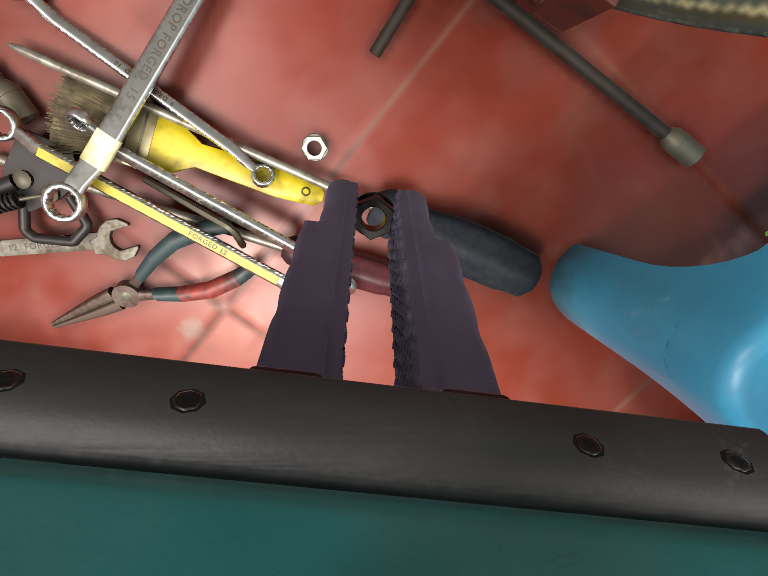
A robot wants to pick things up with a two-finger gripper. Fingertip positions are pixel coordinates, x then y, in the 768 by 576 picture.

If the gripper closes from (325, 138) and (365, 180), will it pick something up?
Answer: No

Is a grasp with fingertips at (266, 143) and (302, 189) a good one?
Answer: No

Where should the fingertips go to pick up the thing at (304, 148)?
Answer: [[295, 125], [335, 168]]

